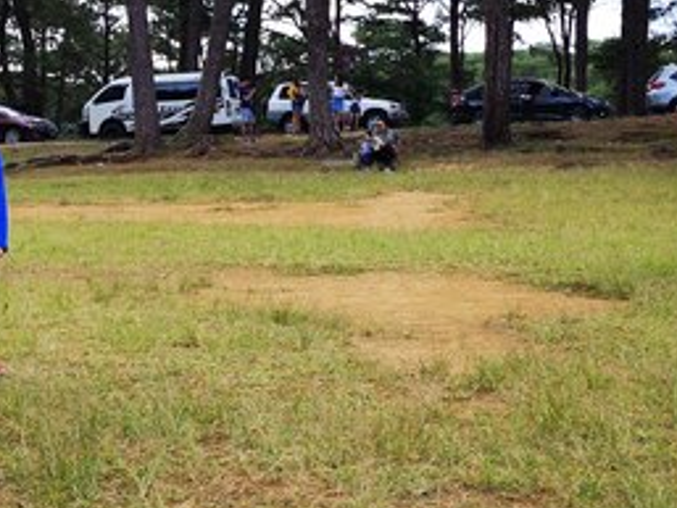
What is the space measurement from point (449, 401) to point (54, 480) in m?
1.64

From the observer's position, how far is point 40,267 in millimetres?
8383

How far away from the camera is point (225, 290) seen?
7048 mm

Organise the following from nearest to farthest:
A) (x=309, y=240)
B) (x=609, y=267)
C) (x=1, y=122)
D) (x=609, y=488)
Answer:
(x=609, y=488), (x=609, y=267), (x=309, y=240), (x=1, y=122)

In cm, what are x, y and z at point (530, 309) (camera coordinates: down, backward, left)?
(33, -623, -117)

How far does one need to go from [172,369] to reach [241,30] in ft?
141

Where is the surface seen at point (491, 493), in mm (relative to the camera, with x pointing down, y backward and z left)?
(736, -3200, -470)

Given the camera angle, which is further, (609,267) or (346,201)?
(346,201)

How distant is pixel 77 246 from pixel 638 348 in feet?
20.3

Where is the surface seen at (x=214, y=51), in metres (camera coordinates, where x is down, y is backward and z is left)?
(-4.58, -22.56, 2.80)

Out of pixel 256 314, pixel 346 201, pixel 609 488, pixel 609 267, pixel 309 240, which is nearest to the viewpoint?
pixel 609 488

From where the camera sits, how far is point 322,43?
21.5 meters

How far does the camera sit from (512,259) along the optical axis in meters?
8.23

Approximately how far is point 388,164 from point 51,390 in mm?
14722

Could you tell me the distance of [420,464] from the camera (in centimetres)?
342

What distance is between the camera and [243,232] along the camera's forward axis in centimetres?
1058

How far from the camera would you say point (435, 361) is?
480 centimetres

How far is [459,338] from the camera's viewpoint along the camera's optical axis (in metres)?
5.46

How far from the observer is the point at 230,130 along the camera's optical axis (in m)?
31.0

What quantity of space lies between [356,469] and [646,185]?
11790mm

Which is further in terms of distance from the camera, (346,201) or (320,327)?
(346,201)

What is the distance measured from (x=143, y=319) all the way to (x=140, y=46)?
17654mm

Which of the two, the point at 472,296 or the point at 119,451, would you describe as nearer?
the point at 119,451
